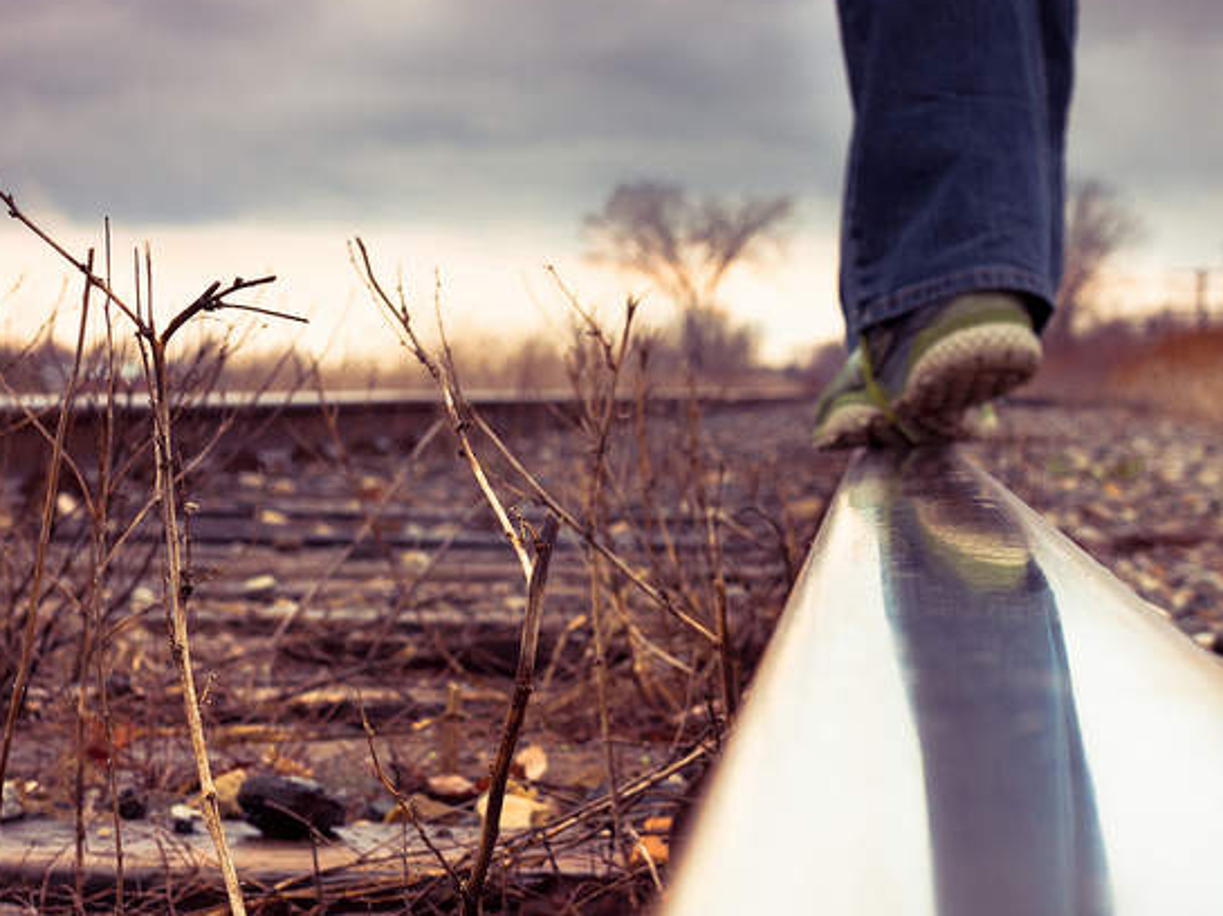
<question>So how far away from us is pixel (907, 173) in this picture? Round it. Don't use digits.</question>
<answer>one hundred ten centimetres</answer>
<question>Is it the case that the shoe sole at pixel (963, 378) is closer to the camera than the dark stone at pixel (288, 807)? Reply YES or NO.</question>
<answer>NO</answer>
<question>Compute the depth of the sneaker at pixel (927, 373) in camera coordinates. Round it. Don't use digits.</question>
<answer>one hundred eight centimetres</answer>
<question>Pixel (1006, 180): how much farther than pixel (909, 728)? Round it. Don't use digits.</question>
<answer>fifty-three centimetres</answer>
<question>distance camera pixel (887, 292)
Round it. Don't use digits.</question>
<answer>one hundred fourteen centimetres</answer>
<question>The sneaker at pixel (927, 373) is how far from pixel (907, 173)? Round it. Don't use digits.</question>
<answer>fourteen centimetres</answer>
